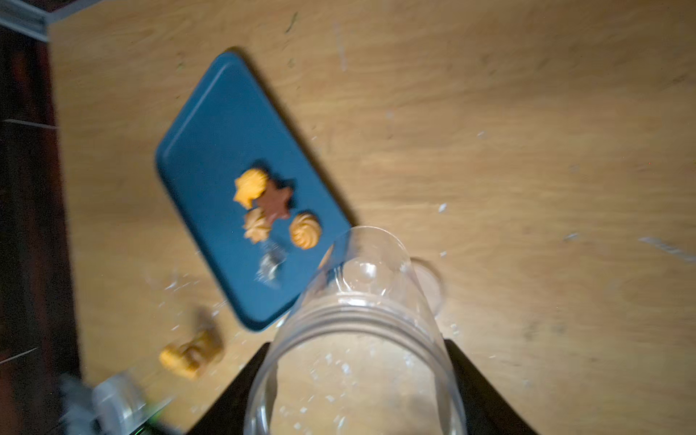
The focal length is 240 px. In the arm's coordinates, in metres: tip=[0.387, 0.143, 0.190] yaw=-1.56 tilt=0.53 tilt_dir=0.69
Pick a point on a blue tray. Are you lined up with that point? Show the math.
Blue tray: at (228, 135)
Where the gripper would land: (411, 255)
Offset right in the image ≈ -0.250 m
Offset up in the image ≈ 0.139 m
Image right, in the arm's axes = (cos(yaw), sin(yaw)) = (cos(-1.56), sin(-1.56)) = (0.011, -1.000)
Image up, in the arm's axes = (-sin(yaw), cos(yaw)) = (1.000, 0.011)
Move = offset right · image right + offset up · image up = -0.250 · (0.011, -1.000) + 0.139 · (1.000, 0.011) = (0.136, 0.252) m
New position = tip + move = (0.387, 0.143) + (0.136, 0.252) = (0.523, 0.395) m
Length of the move = √(0.136² + 0.252²) = 0.286 m
Lined up (within 0.02 m)? 0.286 ≥ 0.02, so no
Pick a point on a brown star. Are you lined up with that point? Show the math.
Brown star: at (272, 201)
Where the gripper would land: (411, 255)
Offset right in the image ≈ -0.168 m
Offset up in the image ≈ 0.054 m
Image right, in the arm's axes = (cos(yaw), sin(yaw)) = (cos(-1.56), sin(-1.56)) = (0.011, -1.000)
Image up, in the arm's axes = (-sin(yaw), cos(yaw)) = (1.000, 0.011)
Move = offset right · image right + offset up · image up = -0.168 · (0.011, -1.000) + 0.054 · (1.000, 0.011) = (0.052, 0.169) m
New position = tip + move = (0.387, 0.143) + (0.052, 0.169) = (0.439, 0.312) m
Length of the move = √(0.052² + 0.169²) = 0.177 m
Lined up (within 0.02 m)? 0.177 ≥ 0.02, so no
